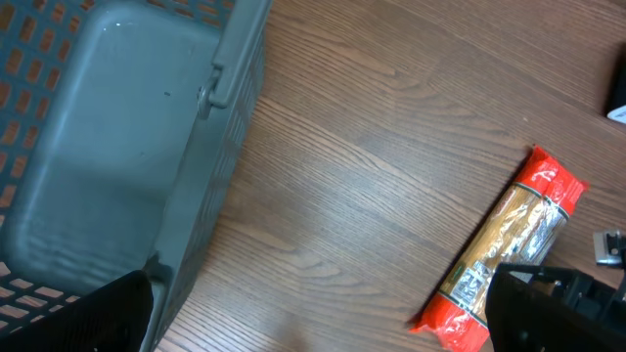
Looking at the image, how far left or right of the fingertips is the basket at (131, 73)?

Just about 0.240 m left.

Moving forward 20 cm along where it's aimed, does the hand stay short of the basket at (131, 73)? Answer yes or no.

yes

